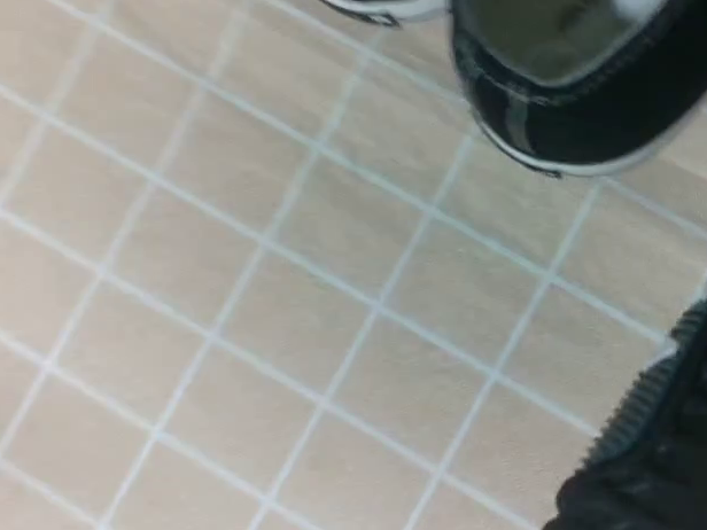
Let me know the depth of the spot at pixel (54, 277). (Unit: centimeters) 40.6 cm
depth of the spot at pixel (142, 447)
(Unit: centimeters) 39.4 cm
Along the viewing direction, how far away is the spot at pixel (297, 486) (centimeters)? 37.9 cm
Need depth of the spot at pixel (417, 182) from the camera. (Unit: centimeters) 37.3 cm
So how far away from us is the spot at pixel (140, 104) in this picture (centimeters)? 40.2 cm
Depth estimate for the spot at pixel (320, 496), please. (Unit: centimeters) 37.7 cm
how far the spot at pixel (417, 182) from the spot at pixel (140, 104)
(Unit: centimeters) 11.0 cm
